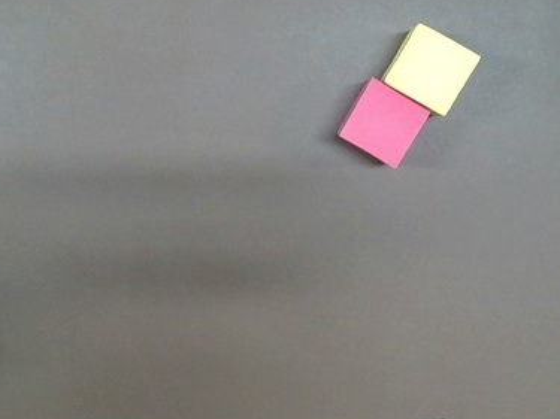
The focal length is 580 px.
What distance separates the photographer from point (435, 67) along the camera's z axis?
498 mm

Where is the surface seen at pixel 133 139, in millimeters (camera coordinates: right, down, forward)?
(-149, -71, 592)

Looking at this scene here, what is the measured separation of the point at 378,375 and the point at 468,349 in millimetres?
98

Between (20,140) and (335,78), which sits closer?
(335,78)

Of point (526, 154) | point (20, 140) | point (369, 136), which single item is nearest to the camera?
point (369, 136)

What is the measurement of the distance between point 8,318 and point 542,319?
573 millimetres

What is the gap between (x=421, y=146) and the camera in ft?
1.864

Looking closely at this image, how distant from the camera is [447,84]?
500mm

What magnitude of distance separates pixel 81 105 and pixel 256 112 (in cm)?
17.9

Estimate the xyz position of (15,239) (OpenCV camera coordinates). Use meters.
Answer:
(-0.283, 0.032, 0.621)

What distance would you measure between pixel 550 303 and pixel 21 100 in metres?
0.579

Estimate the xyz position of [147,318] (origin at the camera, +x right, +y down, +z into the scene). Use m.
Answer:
(-0.143, 0.118, 0.623)

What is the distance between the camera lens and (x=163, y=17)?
0.569 m

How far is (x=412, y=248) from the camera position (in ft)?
1.922

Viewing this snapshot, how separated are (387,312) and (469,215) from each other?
130 millimetres

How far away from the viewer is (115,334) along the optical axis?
629 mm

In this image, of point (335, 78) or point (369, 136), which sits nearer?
point (369, 136)

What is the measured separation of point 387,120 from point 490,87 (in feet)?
0.397

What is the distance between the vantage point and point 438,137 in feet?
1.854

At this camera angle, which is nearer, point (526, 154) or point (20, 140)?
point (526, 154)

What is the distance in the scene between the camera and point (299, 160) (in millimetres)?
581

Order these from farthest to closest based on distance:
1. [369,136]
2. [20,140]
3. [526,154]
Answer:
[20,140]
[526,154]
[369,136]

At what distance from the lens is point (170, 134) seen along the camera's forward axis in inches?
23.13
